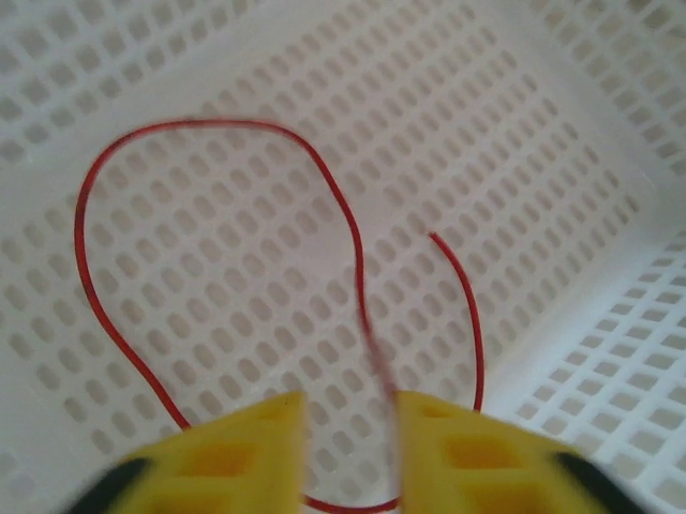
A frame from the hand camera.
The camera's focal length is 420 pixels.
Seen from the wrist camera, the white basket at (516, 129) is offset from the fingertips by 0.08 metres to the right.
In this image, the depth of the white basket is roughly 0.20 metres.
